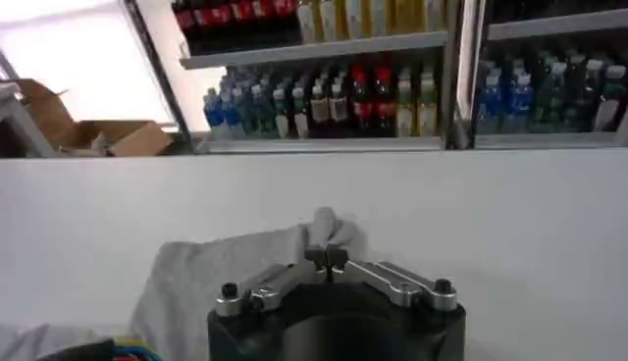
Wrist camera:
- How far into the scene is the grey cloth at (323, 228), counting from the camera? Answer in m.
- The grey cloth at (323, 228) is at a depth of 0.246 meters.
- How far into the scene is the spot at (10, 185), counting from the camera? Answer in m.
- The spot at (10, 185) is at a depth of 0.394 meters.
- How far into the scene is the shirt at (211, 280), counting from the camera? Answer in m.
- The shirt at (211, 280) is at a depth of 0.226 meters.
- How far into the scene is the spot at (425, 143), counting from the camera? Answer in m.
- The spot at (425, 143) is at a depth of 1.057 meters.
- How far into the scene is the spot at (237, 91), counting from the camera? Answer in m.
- The spot at (237, 91) is at a depth of 1.173 meters.
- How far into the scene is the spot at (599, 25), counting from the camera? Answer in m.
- The spot at (599, 25) is at a depth of 0.790 meters.
